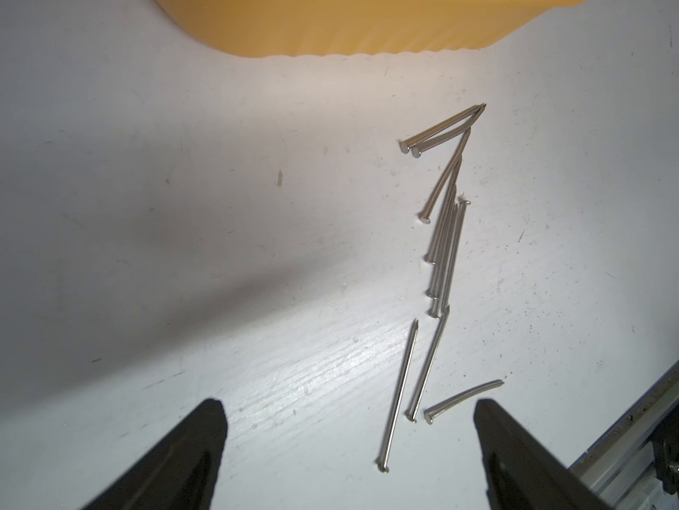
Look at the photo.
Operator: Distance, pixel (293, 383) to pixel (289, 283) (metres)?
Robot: 0.052 metres
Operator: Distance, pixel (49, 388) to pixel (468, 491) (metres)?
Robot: 0.257 metres
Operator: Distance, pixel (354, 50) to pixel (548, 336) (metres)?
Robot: 0.253 metres
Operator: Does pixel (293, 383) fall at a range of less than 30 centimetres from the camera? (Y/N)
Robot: Y
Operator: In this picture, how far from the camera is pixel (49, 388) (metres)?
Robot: 0.125 metres
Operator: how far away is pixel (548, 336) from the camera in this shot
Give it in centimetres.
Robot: 23.5 centimetres
